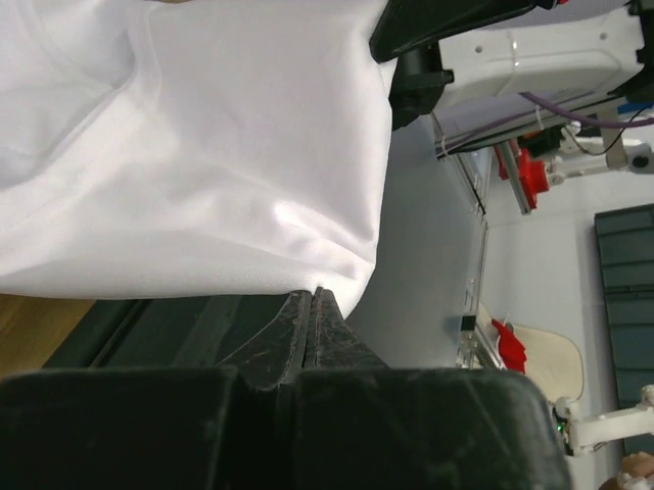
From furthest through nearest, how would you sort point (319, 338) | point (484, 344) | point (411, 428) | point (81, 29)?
1. point (484, 344)
2. point (81, 29)
3. point (319, 338)
4. point (411, 428)

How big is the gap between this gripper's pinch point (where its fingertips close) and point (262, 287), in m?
0.023

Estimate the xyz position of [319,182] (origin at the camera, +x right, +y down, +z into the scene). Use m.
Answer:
(-0.005, -0.035, 0.204)

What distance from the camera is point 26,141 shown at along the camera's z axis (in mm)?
192

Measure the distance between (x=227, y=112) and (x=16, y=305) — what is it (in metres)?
0.156

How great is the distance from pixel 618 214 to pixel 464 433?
3.137 metres

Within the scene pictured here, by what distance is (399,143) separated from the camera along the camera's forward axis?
2.079 ft

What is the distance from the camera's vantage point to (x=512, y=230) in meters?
2.921

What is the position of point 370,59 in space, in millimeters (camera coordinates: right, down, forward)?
(20, -96, 200)

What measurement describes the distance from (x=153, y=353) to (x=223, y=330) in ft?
0.192

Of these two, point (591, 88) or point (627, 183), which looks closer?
point (591, 88)

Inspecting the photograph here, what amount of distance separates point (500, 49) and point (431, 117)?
14.90 inches

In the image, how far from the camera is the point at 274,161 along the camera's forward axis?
213 millimetres

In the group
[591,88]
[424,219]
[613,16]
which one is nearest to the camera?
[613,16]

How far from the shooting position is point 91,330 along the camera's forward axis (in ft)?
0.787

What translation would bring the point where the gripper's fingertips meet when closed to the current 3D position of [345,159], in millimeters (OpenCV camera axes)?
(14, -62, 50)

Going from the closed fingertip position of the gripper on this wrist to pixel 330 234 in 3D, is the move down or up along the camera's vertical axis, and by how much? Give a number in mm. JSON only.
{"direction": "up", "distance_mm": 24}

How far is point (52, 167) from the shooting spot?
0.193 meters

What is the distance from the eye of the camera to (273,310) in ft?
1.166

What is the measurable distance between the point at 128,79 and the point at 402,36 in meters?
0.160

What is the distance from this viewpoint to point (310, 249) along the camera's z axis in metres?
0.177

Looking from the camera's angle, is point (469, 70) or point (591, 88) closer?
point (469, 70)

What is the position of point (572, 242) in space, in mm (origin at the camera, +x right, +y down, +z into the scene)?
(1621, -56, 2644)

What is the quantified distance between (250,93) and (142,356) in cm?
17.9

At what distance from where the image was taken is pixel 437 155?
76.3cm

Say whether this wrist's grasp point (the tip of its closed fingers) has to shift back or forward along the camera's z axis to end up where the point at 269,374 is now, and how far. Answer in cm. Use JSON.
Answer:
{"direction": "back", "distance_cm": 7.8}

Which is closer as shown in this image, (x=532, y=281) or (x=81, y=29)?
(x=81, y=29)
